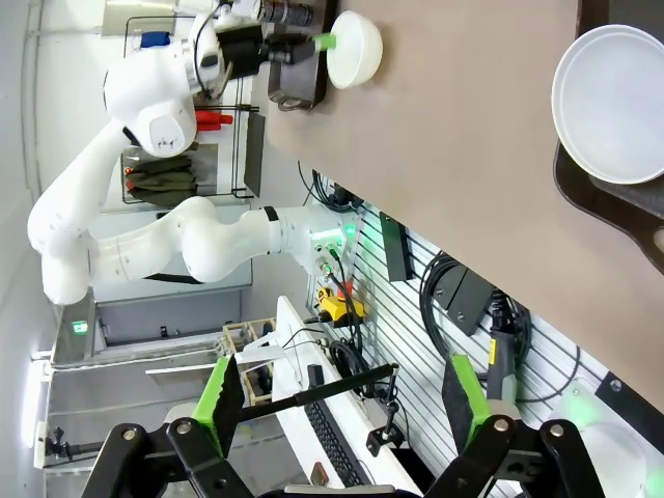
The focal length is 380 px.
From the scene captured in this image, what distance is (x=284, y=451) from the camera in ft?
9.991

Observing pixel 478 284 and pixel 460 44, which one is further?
pixel 478 284

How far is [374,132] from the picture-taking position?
0.538 m

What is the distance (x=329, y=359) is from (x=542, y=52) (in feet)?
2.908

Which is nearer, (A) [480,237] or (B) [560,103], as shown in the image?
(B) [560,103]

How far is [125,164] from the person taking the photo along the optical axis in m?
3.748

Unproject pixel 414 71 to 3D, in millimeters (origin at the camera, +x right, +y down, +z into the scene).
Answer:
(100, -241, 440)

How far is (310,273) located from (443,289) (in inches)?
17.34

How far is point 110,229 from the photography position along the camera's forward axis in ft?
13.031

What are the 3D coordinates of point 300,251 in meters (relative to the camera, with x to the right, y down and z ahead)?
(-0.092, -0.015, 0.931)

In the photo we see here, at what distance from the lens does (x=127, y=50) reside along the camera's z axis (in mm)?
3056

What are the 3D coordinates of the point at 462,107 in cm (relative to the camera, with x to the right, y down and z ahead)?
(13.9, -16.7, 38.2)

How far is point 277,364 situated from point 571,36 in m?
1.300

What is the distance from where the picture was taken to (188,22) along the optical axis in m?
3.214

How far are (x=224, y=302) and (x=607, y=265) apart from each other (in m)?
5.330

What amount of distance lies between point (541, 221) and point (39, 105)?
449.8cm

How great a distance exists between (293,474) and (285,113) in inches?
119.28

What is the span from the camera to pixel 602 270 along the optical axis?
26.1 centimetres

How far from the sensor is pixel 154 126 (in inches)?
18.28

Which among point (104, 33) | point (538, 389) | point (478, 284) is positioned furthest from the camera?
point (104, 33)

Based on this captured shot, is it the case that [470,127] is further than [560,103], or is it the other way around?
[470,127]

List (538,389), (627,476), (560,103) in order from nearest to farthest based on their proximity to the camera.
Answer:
(560,103) → (627,476) → (538,389)

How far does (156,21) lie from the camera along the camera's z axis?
10.023ft
